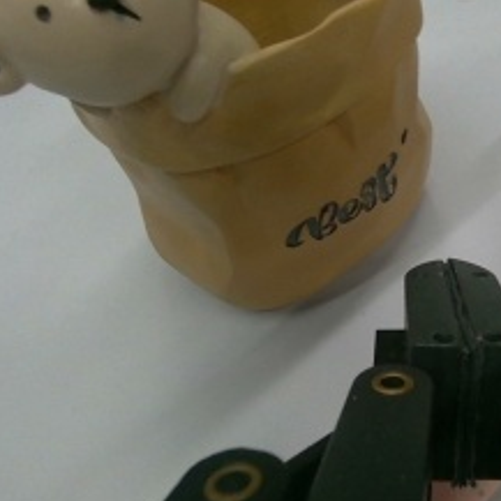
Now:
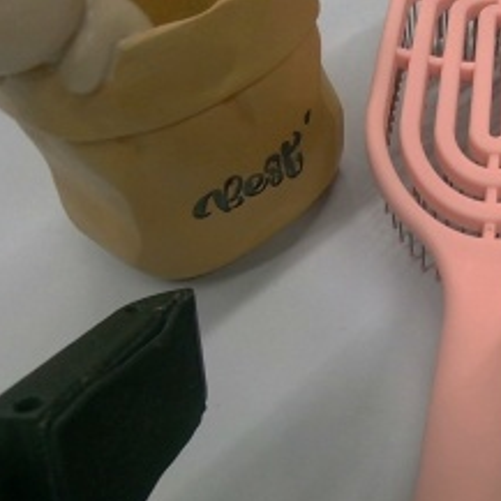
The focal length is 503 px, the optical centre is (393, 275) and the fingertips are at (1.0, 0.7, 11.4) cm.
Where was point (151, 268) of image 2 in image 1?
[237, 299]
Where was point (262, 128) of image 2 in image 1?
[361, 151]
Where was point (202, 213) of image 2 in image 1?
[294, 242]
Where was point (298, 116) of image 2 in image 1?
[396, 136]
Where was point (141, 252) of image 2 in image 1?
[230, 283]
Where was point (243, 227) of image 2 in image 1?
[333, 255]
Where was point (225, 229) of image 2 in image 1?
[315, 258]
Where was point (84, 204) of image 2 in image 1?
[173, 234]
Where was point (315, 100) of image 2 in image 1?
[412, 118]
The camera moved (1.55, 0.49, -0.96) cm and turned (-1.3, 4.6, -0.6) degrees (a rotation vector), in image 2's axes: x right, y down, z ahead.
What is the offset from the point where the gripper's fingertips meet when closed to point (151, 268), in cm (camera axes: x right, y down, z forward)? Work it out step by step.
In image 1: (237, 299)
Lens distortion: small
Without the rotation = (237, 299) rotated by (1.3, -4.6, 0.6) degrees = (191, 286)
Parallax in x = 191 − 151 = 40 px
Pixels from centre = 191 − 393 = -202 px
Depth = (focal length × move right − pixels from centre × move ahead) / parallax = (503 × 1.55 − (-202) × (-0.96)) / 40 = (779.65 − 193.92) / 40 = 585.73 / 40 = 14.6 cm
Right of the camera = (x − centre x) × depth / focal length = (151 − 393) × 14.6 / 503 = -7.0 cm
Down from the camera = (y − centre y) × depth / focal length = (268 − 275) × 14.6 / 503 = -0.2 cm
Offset = (right, down, depth) − fingertips = (-7.0, -0.2, 14.6) − (1.0, 0.7, 11.4) = (-8.0, -0.9, 3.2) cm
Would the fingertips close on that exact spot? no
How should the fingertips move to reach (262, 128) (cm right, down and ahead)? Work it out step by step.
In image 1: (361, 151)
Lens distortion: small
Without the rotation = (361, 151) rotated by (1.3, -4.6, 0.6) degrees = (321, 137)
Parallax in x = 321 − 262 = 59 px
Pixels from centre = 321 − 393 = -72 px
Depth = (focal length × move right − pixels from centre × move ahead) / parallax = (503 × 1.55 − (-72) × (-0.96)) / 59 = (779.65 − 69.12) / 59 = 710.53 / 59 = 12.0 cm
Right of the camera = (x − centre x) × depth / focal length = (262 − 393) × 12.0 / 503 = -3.1 cm
Down from the camera = (y − centre y) × depth / focal length = (128 − 275) × 12.0 / 503 = -3.5 cm
Offset = (right, down, depth) − fingertips = (-3.1, -3.5, 12.0) − (1.0, 0.7, 11.4) = (-4.1, -4.2, 0.6) cm
Would the fingertips close on that exact spot? no
